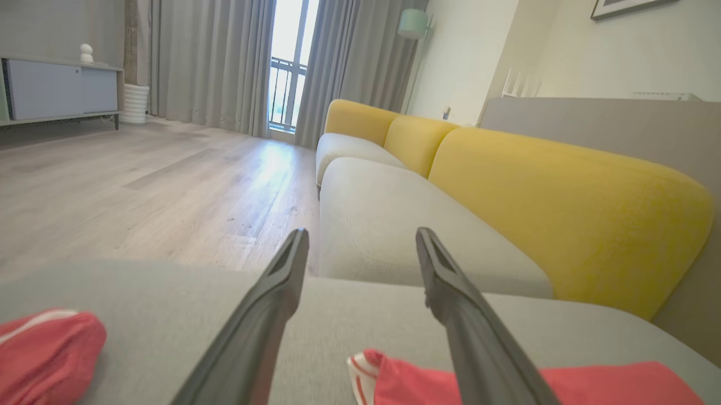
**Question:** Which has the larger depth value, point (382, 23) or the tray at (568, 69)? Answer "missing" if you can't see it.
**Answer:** missing

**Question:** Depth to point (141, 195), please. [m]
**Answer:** 1.29 m

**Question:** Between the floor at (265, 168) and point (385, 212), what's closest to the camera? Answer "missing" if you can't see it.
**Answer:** point (385, 212)

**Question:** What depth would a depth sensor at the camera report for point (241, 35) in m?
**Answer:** 3.00 m

